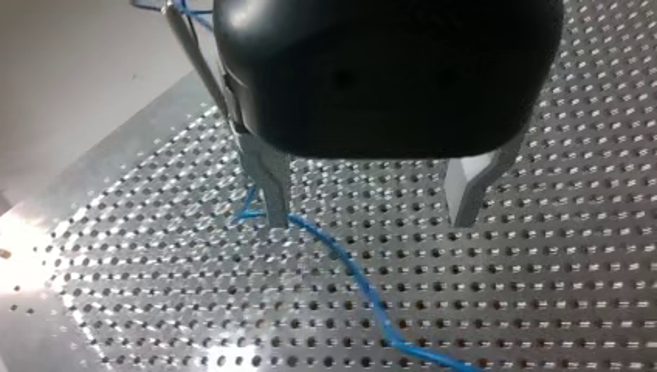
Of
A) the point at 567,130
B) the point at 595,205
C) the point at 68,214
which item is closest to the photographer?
the point at 595,205

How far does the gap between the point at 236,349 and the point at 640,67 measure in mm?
435

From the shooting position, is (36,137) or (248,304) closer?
(248,304)

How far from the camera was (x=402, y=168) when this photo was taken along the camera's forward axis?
423 millimetres

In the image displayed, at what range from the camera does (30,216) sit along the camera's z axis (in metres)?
0.462

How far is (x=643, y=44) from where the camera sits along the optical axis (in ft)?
1.452

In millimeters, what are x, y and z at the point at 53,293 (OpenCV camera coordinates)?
(-249, 83, 420)

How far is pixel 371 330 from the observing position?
0.363 meters

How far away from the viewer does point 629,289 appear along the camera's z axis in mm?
348

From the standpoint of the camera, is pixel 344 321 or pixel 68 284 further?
pixel 68 284

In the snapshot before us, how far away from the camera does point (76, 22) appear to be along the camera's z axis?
5.436ft

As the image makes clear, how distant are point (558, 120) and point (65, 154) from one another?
4.555 ft

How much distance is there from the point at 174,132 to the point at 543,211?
0.356 meters

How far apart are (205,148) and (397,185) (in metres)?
0.195

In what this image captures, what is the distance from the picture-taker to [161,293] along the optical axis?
1.326 ft

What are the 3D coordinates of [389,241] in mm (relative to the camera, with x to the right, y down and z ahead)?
(47, 34, 393)

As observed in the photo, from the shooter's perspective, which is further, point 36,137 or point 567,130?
point 36,137

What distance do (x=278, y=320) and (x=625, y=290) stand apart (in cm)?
26.3

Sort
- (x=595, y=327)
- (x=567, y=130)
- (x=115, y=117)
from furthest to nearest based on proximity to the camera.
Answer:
(x=115, y=117)
(x=567, y=130)
(x=595, y=327)

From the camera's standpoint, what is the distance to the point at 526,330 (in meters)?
0.346

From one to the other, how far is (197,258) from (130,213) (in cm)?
8.8

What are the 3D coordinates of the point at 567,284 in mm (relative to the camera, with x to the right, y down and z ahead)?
(176, 63, 356)

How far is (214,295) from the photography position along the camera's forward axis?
1.300 feet
